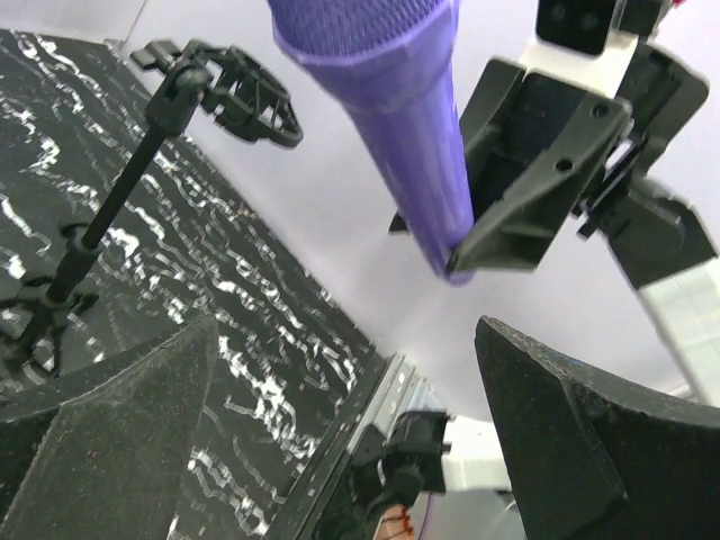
With the gripper as reference, the held microphone located at (394, 123) sits to the right.
